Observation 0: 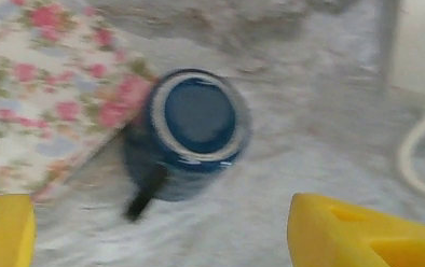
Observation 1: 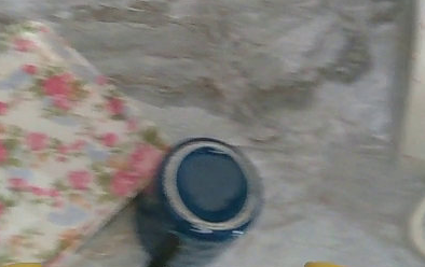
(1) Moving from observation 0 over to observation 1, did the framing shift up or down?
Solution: up
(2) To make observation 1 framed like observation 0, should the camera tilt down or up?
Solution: down
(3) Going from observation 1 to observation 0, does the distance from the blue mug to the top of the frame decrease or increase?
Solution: decrease
